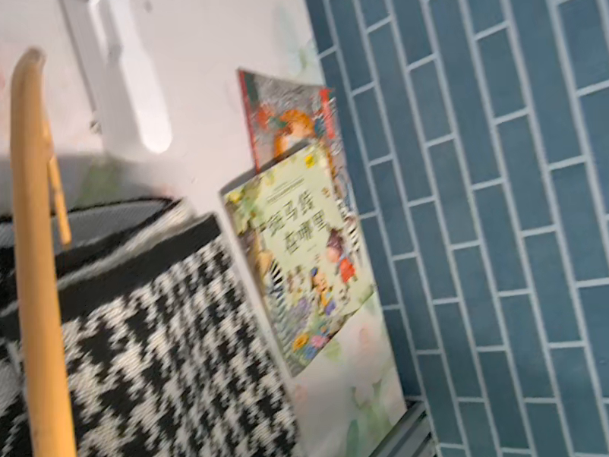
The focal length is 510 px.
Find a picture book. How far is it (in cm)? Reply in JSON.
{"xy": [298, 234], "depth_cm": 53.5}
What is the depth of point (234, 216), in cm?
47.2
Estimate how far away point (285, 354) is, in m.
0.497
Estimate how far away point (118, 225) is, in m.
0.344
